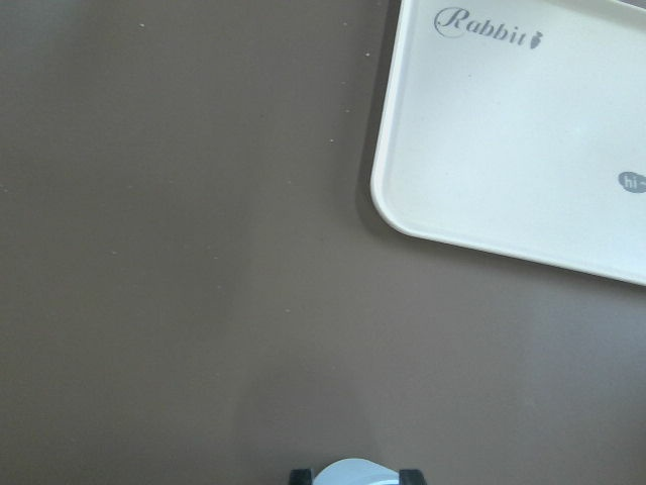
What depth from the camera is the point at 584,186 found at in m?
0.346

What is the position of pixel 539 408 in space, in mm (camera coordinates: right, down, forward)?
(143, 108, 310)

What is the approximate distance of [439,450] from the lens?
0.967 feet

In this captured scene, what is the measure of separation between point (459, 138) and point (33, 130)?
281 mm

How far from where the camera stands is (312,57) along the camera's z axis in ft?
1.084

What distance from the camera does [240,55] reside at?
0.322 meters

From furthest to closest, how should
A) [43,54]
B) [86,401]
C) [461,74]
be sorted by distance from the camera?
[461,74], [43,54], [86,401]

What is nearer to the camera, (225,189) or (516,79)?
(225,189)

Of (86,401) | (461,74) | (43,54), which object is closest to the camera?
(86,401)

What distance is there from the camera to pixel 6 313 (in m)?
0.269

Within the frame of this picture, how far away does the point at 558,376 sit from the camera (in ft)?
1.040

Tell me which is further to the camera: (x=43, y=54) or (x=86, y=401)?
(x=43, y=54)

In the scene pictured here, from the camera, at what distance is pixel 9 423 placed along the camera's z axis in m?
0.259

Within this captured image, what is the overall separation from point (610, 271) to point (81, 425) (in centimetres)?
35.5

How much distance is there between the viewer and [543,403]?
31.2 cm

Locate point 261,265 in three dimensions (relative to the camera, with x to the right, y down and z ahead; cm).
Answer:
(-3.9, 1.3, 29.8)

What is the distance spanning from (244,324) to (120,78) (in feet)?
0.588

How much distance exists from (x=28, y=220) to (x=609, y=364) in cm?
38.9

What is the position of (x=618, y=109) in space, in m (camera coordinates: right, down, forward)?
(0.229, -0.105, 0.364)

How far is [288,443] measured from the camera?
28.1 cm

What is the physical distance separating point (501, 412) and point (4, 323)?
307 millimetres

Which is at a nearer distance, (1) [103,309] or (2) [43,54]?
(1) [103,309]

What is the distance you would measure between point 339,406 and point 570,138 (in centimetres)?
25.8
